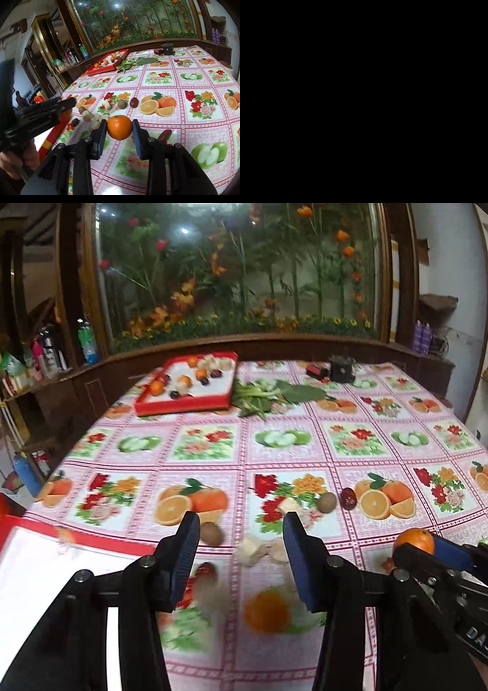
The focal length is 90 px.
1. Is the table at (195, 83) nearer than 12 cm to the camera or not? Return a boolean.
false
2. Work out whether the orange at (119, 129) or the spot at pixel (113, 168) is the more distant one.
the spot at pixel (113, 168)
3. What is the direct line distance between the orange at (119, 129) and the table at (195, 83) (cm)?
25.5 cm
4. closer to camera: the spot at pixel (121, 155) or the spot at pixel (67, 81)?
the spot at pixel (121, 155)
